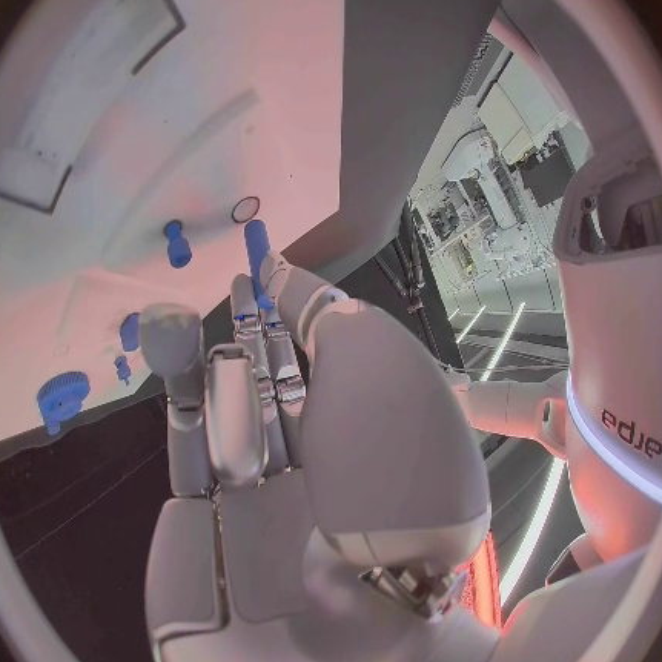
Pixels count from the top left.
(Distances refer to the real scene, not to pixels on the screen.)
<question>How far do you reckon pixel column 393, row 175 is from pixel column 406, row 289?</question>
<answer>roughly 453 mm</answer>
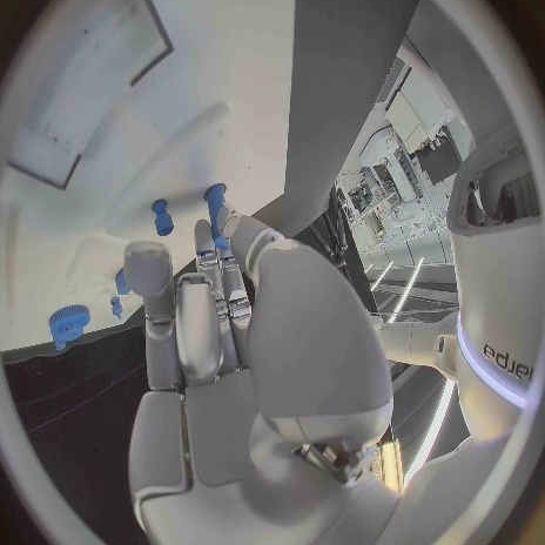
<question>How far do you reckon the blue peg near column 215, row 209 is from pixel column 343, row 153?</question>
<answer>roughly 236 mm</answer>
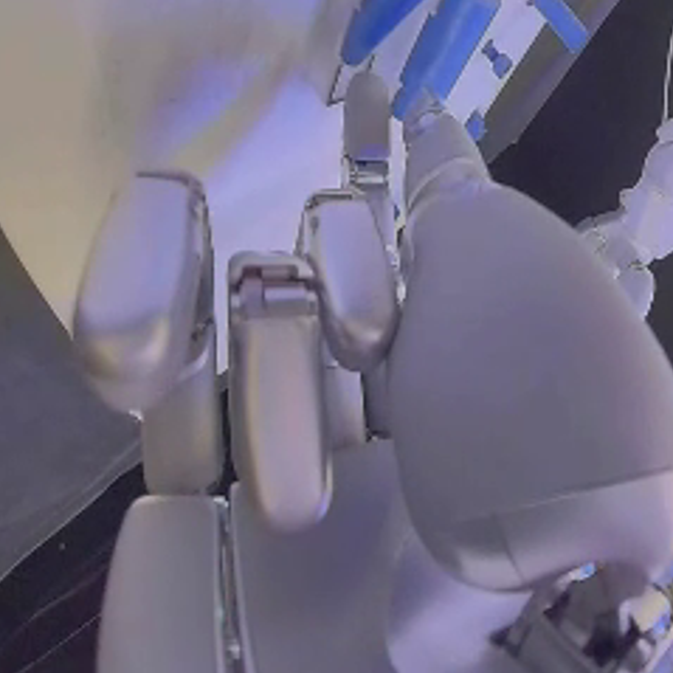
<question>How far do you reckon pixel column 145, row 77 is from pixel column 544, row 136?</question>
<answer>roughly 812 mm</answer>
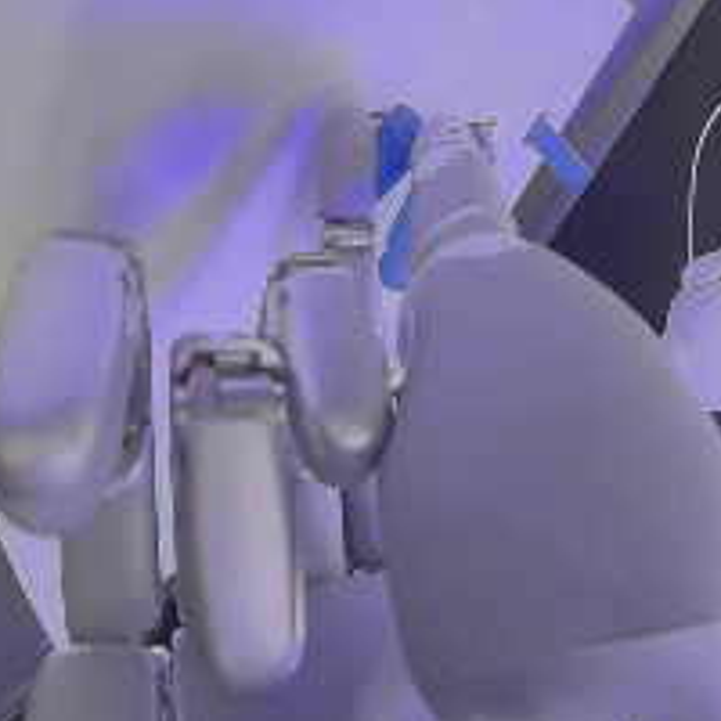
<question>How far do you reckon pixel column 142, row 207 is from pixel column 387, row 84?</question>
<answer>roughly 81 mm</answer>
